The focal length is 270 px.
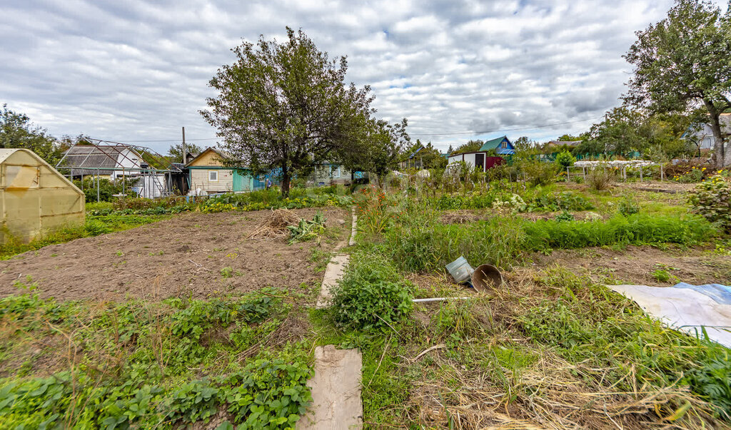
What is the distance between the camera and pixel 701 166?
13852mm

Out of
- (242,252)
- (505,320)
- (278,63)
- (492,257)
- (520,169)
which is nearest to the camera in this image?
(505,320)

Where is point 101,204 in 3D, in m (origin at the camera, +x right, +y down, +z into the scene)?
(-11.53, -0.47, 11.92)

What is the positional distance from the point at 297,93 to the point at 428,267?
26.6ft

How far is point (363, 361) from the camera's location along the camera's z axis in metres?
2.02

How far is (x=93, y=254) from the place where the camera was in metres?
4.39

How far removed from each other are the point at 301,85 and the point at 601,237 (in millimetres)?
8934

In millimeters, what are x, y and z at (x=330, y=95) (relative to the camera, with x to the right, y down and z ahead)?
(-1249, -4239, 9664)

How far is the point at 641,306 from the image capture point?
2.37m

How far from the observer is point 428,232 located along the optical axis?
12.2 feet

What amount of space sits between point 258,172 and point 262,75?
11.0 ft

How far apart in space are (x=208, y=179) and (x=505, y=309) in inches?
1039

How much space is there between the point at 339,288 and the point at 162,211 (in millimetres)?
10509

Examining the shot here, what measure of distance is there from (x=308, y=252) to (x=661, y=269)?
475 centimetres

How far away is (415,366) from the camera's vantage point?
1910 millimetres

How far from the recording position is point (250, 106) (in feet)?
30.2

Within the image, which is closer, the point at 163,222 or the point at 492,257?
the point at 492,257

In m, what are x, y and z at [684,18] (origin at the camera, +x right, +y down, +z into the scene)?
(16.08, -9.88, 13.76)

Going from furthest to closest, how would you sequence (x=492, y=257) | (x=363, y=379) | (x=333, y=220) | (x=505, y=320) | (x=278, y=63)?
(x=278, y=63), (x=333, y=220), (x=492, y=257), (x=505, y=320), (x=363, y=379)

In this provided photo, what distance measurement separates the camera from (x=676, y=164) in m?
14.8

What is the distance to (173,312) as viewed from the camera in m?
2.39
